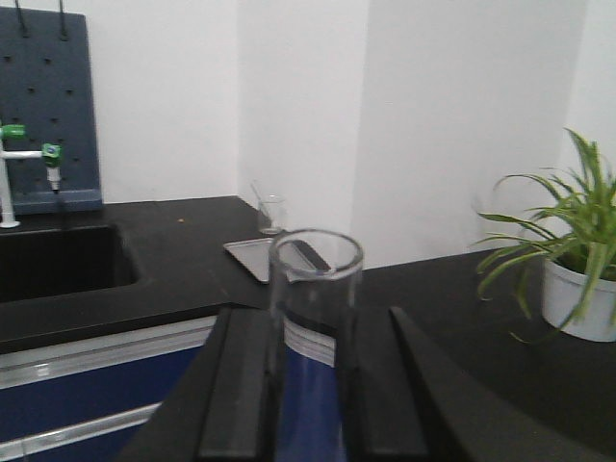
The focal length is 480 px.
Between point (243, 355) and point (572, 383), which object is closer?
point (243, 355)

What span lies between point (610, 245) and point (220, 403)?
0.875 metres

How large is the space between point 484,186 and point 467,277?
0.879 ft

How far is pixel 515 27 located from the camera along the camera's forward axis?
113.3cm

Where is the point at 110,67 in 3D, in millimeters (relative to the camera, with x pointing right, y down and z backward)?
(-577, -436, -1401)

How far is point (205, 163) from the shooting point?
1610mm

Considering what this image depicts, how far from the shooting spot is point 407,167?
109.8 centimetres

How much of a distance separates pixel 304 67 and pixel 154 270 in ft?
1.958

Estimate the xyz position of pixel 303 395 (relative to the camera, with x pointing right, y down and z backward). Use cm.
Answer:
(-0.1, 4.0, -10.6)

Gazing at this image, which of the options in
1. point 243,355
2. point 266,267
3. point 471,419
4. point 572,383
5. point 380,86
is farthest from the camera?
point 266,267

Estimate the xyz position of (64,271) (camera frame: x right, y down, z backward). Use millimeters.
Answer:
(-656, 150, -1297)

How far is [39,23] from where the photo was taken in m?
1.270

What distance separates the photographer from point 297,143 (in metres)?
1.236

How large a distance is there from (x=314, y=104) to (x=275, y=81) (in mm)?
232

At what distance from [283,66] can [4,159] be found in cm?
74.8

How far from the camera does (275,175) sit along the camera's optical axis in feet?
4.544

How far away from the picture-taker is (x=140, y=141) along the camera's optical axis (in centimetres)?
149.5

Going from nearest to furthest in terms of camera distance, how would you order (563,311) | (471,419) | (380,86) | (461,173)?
(471,419), (563,311), (380,86), (461,173)

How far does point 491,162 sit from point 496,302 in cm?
39.7

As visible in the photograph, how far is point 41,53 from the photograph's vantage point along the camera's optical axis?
129.0 cm

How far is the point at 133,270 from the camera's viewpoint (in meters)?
1.069

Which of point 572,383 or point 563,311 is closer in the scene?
point 572,383

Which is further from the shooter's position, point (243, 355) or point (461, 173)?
point (461, 173)
